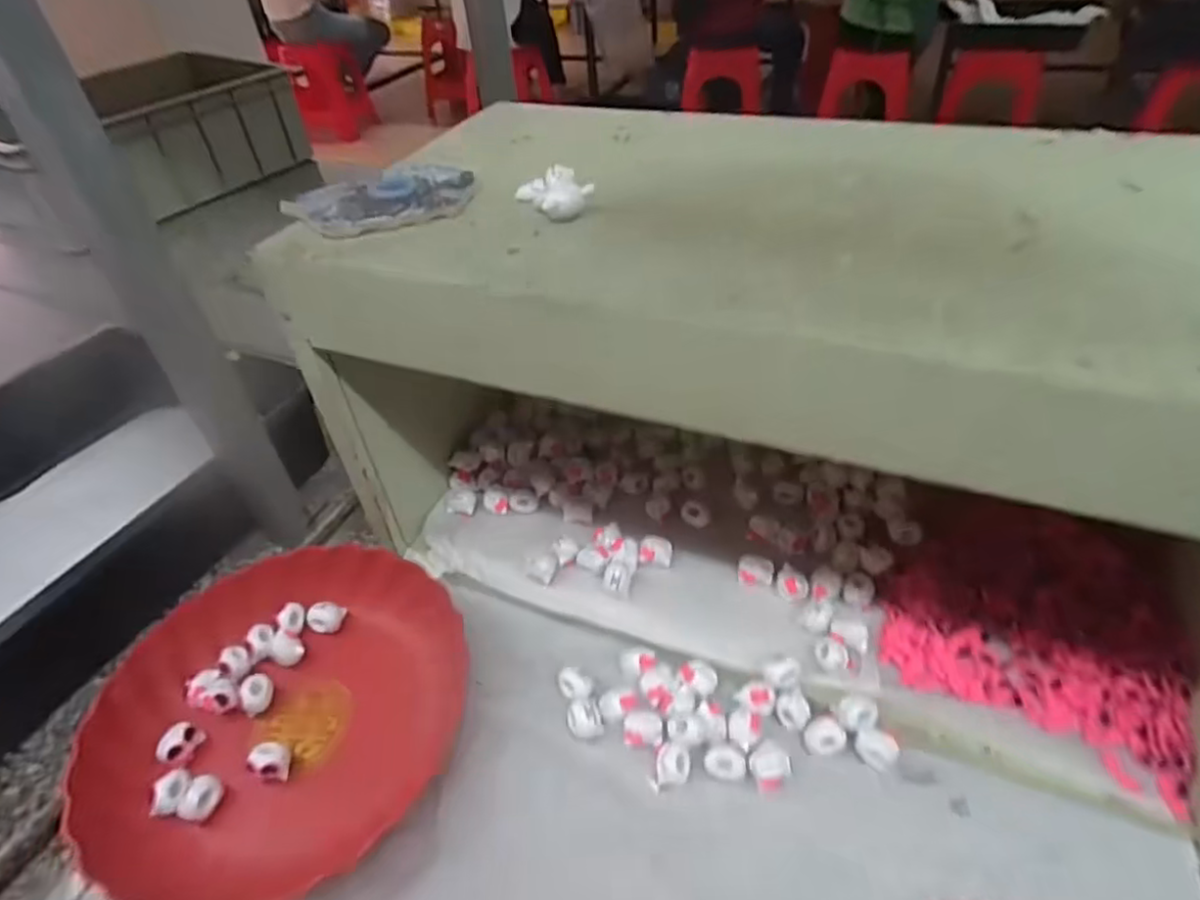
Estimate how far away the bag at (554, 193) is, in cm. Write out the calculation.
Edge pixels: (522, 184), (577, 216)
True size ≈ 3.7 cm
Size in the image = √((577 - 522)² + (216 - 184)²) = 64 px
Focal length ≈ 670 px
Depth = focal length × true size / size in the image = 670 × 3.7 / 64 = 38.7 cm
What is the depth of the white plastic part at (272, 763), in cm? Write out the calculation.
Edge pixels: (246, 761), (291, 761)
True size ≈ 3.0 cm
Size in the image = 291 - 246 = 45 px
Depth = focal length × true size / size in the image = 670 × 3.0 / 45 = 44.7 cm
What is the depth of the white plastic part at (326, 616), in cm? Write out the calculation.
Edge pixels: (305, 617), (346, 617)
True size ≈ 3.1 cm
Size in the image = 346 - 305 = 41 px
Depth = focal length × true size / size in the image = 670 × 3.1 / 41 = 50.7 cm
